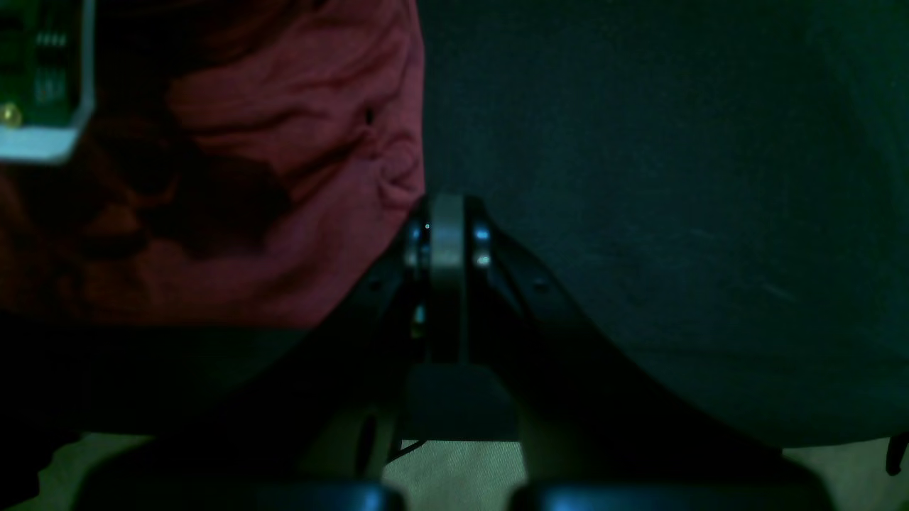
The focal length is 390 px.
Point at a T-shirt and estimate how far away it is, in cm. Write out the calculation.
Position in the image: (216, 217)
Edge pixels: (67, 163), (422, 163)
Size in pixels = 422 - 67 = 355 px
Physical size: about 16.6 cm
Distance = focal length * physical size / size in pixels = 390 * 16.6 / 355 = 18.2 cm
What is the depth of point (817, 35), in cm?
20.7
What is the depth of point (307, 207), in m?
0.191
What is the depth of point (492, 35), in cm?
19.5
